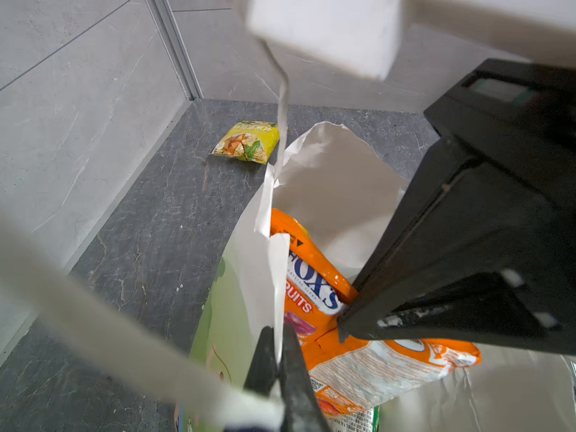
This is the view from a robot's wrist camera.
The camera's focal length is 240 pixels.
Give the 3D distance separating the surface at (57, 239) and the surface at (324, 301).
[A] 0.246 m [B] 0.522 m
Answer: [B]
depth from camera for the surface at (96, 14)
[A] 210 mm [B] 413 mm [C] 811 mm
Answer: [B]
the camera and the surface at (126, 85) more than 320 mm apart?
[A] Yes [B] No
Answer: [A]
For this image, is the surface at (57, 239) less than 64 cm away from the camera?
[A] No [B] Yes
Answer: [B]
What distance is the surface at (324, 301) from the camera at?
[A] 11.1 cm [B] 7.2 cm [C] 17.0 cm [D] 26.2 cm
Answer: [A]
